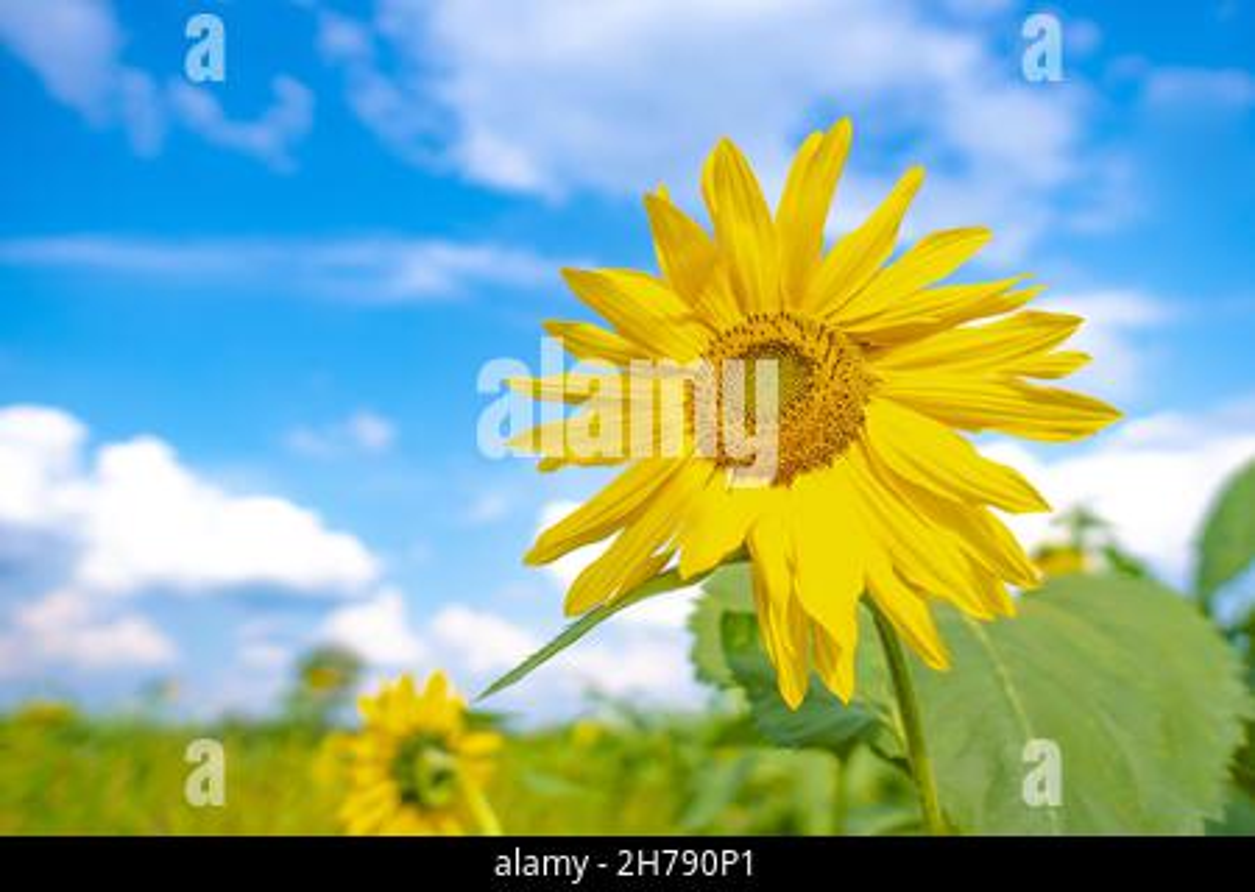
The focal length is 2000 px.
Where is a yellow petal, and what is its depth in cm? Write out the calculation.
Location: (999, 405)
Opposite edges: (879, 386), (1119, 416)
Size in the image = √((1119 - 879)² + (416 - 386)²) = 242 px
Real size ≈ 6.8 cm
Distance from the camera = focal length · real size / size in the image = 2000 · 6.8 / 242 = 56.2 cm
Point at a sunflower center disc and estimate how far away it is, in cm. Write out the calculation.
Location: (787, 405)
Opposite edges: (704, 452), (857, 347)
Size in the image = √((857 - 704)² + (452 - 347)²) = 186 px
Real size ≈ 5.6 cm
Distance from the camera = focal length · real size / size in the image = 2000 · 5.6 / 186 = 60.2 cm
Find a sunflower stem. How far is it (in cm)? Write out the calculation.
Location: (910, 726)
Opposite edges: (871, 603), (938, 834)
Size in the image = √((938 - 871)² + (834 - 603)²) = 241 px
Real size ≈ 6.8 cm
Distance from the camera = focal length · real size / size in the image = 2000 · 6.8 / 241 = 56.4 cm
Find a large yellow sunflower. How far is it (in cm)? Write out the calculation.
Location: (829, 416)
Opposite edges: (550, 333), (1047, 505)
Size in the image = √((1047 - 550)² + (505 - 333)²) = 526 px
Real size ≈ 15.1 cm
Distance from the camera = focal length · real size / size in the image = 2000 · 15.1 / 526 = 57.4 cm
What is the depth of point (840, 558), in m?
0.563
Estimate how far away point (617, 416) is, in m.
0.582
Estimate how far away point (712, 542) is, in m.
0.554
